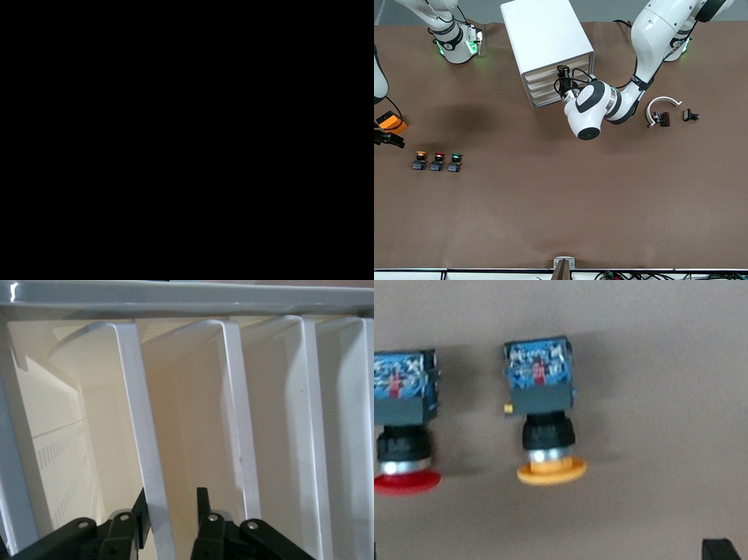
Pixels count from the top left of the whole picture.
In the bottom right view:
1. Would you say the yellow cap at (551, 470) sits under 60 centimetres away from the camera?
Yes.
2. Work out how far the point at (383, 529) is from the camera's viewpoint. A rough figure will do.
Its depth is about 35 centimetres.
3. Is the gap between the camera and the point at (383, 500) smaller than 20 centimetres?
No.
4. does the point at (534, 399) sit closer to the lens than the point at (453, 546) does
Yes.
5. In this picture, how far from the camera is the point at (568, 390)? A rough figure will do.
Maybe 30 centimetres.
